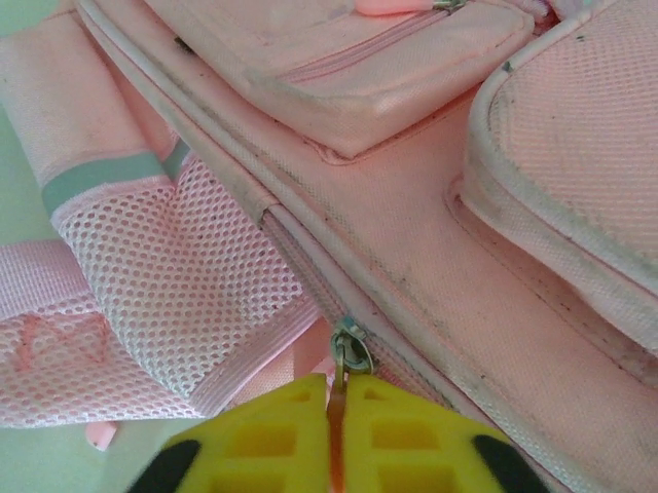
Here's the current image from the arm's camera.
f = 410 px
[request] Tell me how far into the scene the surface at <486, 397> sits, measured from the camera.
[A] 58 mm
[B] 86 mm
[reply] B
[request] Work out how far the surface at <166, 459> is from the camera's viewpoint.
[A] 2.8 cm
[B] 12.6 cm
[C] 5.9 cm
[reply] C
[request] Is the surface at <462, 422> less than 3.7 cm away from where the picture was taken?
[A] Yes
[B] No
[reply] B
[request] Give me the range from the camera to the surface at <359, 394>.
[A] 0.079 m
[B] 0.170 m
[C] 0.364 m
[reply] A
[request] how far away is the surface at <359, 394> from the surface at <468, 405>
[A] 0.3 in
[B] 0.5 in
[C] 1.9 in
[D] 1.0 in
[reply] D
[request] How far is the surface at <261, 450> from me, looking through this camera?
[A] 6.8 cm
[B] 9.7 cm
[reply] A
